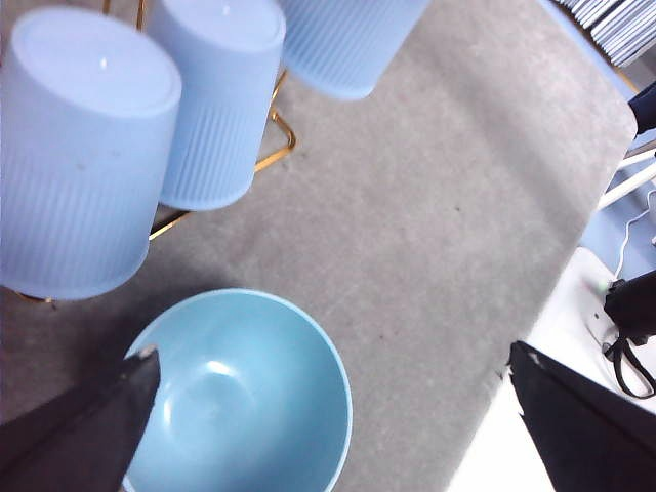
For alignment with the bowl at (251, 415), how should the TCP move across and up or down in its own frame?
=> 5 cm to the left / 12 cm down.
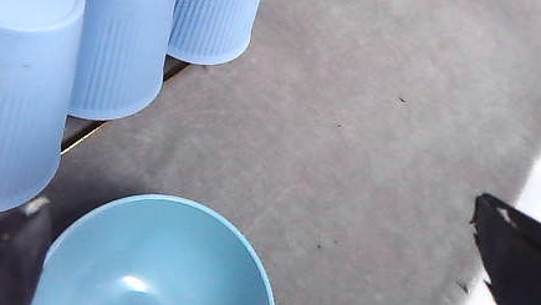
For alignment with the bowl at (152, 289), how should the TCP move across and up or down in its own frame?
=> 6 cm to the left / 15 cm down.
